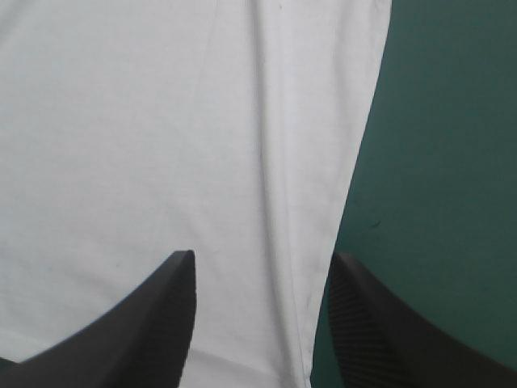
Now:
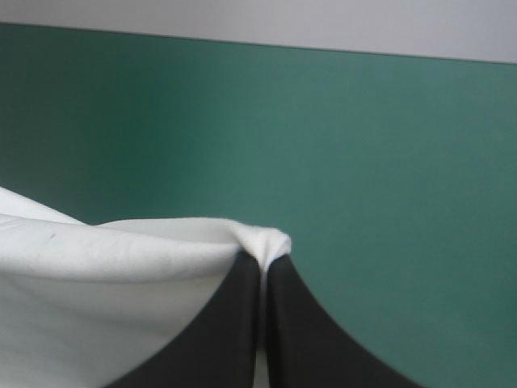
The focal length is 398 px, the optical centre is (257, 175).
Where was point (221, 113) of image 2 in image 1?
out of view
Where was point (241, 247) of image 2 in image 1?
moved
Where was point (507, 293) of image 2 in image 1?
out of view
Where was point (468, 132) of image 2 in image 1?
out of view
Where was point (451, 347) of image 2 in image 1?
out of view
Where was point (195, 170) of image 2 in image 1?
out of view
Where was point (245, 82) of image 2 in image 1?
out of view
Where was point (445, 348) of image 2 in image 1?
out of view
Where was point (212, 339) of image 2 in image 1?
on the gripper
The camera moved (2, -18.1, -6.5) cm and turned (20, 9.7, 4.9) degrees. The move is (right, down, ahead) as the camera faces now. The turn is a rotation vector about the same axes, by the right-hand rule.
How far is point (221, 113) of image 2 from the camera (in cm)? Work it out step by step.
In image 1: out of view, so can't triangulate
Depth by eye ~ 52.3 cm
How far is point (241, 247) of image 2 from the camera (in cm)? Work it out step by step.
In image 1: it moved, so can't triangulate
Depth by eye ~ 12.8 cm
